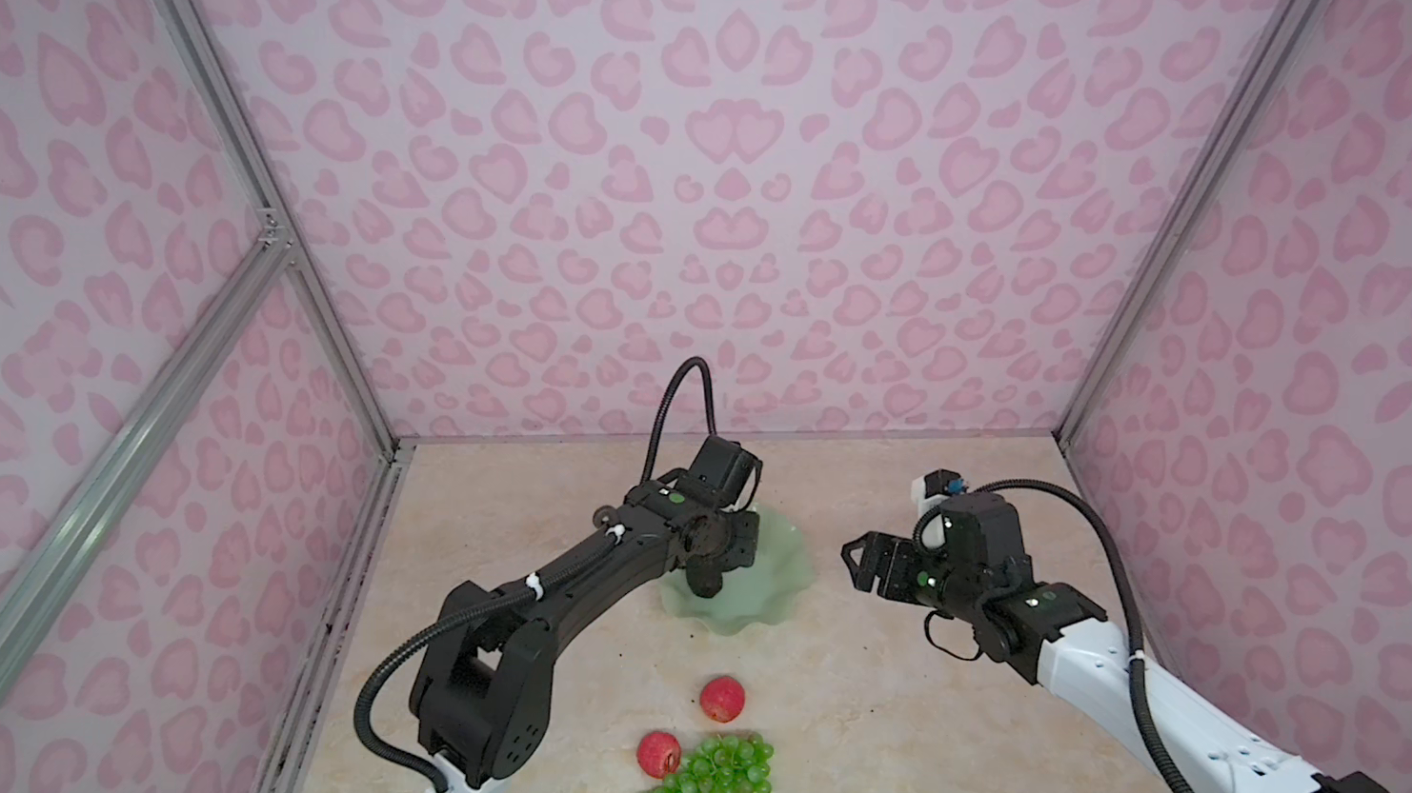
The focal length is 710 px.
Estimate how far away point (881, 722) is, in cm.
91.4
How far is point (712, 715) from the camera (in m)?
0.896
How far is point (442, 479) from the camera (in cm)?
118.9
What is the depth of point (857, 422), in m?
1.257
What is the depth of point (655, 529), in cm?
64.3
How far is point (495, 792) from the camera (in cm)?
58.5
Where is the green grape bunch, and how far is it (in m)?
(716, 767), 0.829 m
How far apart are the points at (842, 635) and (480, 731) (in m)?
0.597
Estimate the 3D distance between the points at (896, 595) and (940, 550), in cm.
7.1
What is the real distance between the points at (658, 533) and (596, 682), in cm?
40.0
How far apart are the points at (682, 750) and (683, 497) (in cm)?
34.5
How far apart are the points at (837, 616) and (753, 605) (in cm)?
12.0
